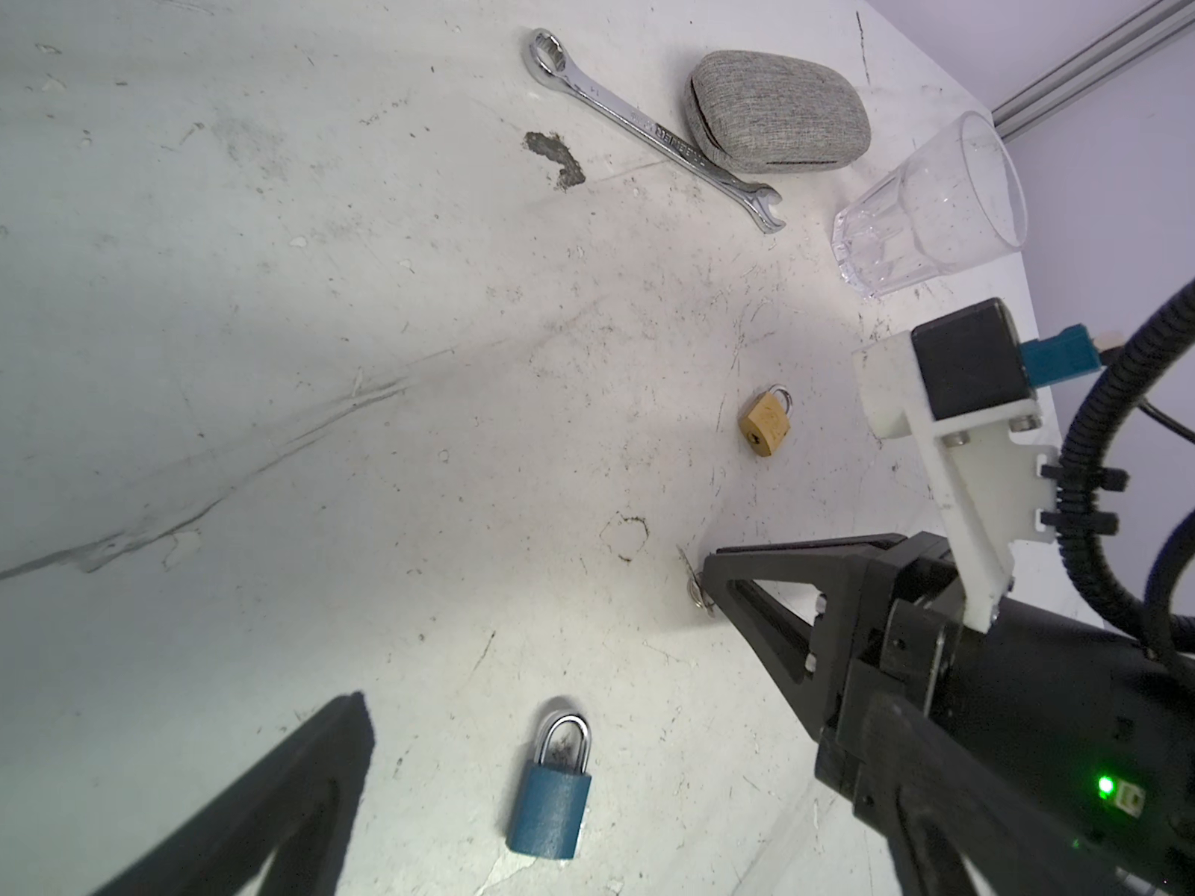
Operator: Is the blue padlock at pixel (549, 810)'s width under 1 centimeter? Write 1 for yes and 0 for no.
Robot: 0
Operator: Tell me how far into the scene the brass padlock at pixel (768, 418) sits, measured from the camera. Answer in centimetres. Roughly is fine.
Robot: 27 centimeters
Operator: depth from camera for the wrench
Answer in centimetres. Roughly is fine.
Robot: 24 centimeters
